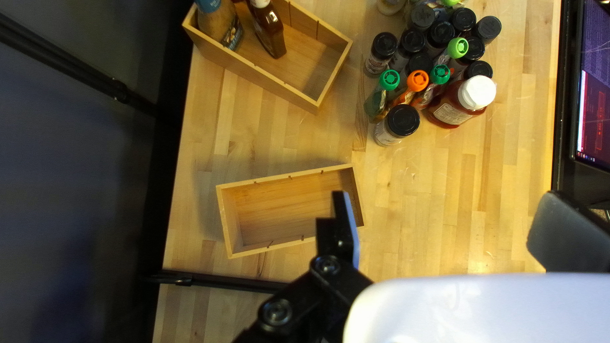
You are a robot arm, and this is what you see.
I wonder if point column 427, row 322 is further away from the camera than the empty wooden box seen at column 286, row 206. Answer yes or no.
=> No.
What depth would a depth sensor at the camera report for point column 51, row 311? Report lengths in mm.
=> Approx. 585 millimetres.
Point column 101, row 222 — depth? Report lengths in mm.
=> Approx. 699 millimetres.
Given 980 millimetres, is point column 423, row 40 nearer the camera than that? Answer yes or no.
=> Yes.
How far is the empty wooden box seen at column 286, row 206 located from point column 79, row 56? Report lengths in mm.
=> Approx. 477 millimetres.
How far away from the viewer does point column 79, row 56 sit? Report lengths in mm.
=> Approx. 619 millimetres.
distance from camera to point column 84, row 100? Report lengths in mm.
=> Approx. 629 millimetres.
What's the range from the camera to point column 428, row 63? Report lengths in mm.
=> Approx. 590 millimetres.
